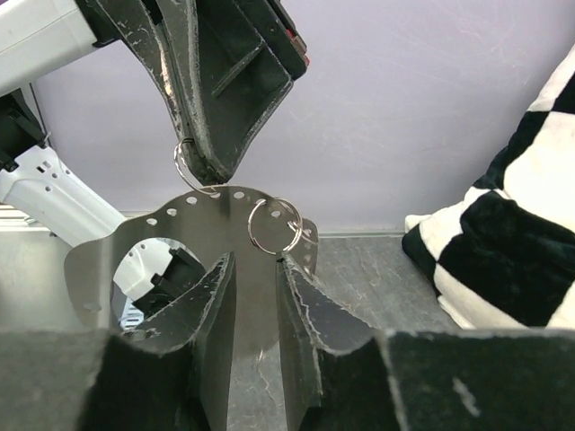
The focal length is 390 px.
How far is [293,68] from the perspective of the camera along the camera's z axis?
7.65 inches

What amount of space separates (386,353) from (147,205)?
77.9cm

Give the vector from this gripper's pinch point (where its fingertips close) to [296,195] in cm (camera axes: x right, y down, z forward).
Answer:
(3.0, -5.8, 63.6)

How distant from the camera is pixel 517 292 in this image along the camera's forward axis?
513 millimetres

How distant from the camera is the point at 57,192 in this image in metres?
0.385

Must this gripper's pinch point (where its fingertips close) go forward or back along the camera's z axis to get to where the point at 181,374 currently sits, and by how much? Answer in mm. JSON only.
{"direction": "back", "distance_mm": 94}

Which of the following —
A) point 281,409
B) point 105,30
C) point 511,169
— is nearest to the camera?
point 105,30

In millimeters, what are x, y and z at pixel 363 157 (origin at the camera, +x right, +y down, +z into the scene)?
(142, -110, 747)

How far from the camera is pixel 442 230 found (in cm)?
61.1

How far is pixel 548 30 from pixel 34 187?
30.09 inches

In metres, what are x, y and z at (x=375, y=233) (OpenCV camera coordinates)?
(0.172, 0.035, 0.786)

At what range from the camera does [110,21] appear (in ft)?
0.564

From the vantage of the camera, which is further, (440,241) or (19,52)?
(440,241)

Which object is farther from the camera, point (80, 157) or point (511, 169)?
point (80, 157)

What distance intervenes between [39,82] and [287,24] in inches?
22.86

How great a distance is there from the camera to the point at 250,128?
6.58 inches

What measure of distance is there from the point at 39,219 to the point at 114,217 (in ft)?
0.246

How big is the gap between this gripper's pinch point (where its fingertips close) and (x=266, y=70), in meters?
0.097

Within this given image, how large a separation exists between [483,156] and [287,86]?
0.694m

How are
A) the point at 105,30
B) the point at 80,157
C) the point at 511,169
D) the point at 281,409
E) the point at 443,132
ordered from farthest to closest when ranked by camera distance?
the point at 443,132 > the point at 80,157 > the point at 511,169 > the point at 281,409 > the point at 105,30

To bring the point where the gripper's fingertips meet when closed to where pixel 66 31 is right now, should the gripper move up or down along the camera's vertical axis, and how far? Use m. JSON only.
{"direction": "up", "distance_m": 0.152}

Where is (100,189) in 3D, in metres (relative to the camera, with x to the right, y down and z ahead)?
(-0.363, -0.052, 0.727)

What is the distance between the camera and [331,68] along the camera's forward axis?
0.639 meters

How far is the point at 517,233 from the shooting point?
51.7 centimetres

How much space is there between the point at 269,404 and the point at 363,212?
458mm

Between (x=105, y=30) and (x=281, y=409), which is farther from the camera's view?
(x=281, y=409)

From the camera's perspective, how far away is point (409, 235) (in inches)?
27.71
